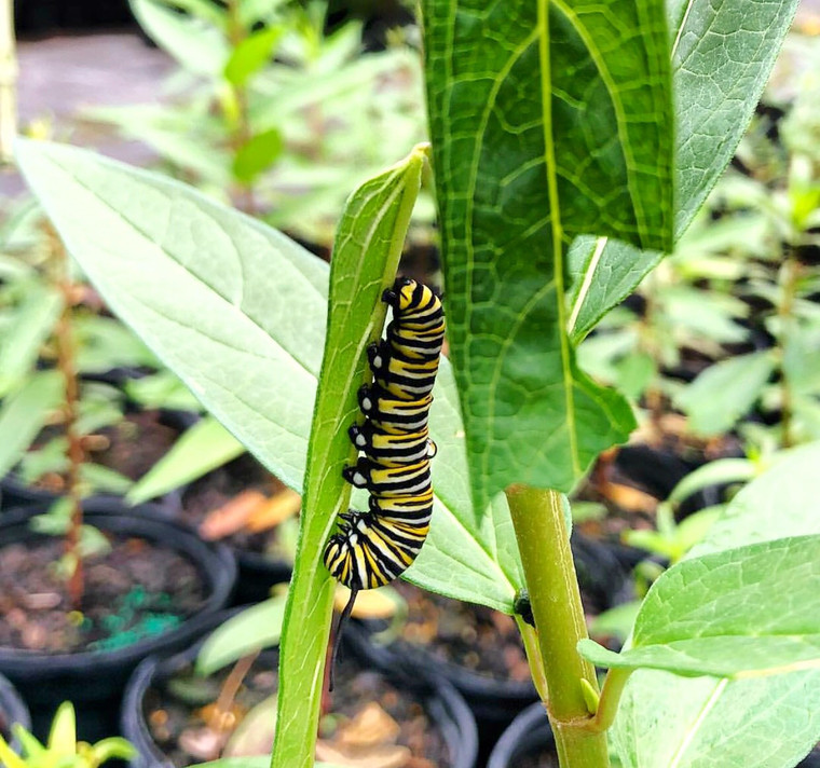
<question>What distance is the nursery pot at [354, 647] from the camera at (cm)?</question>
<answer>66 centimeters</answer>
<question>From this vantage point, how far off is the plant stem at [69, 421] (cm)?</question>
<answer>65 centimeters</answer>
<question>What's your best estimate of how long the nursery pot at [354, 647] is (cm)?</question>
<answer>16 centimeters</answer>
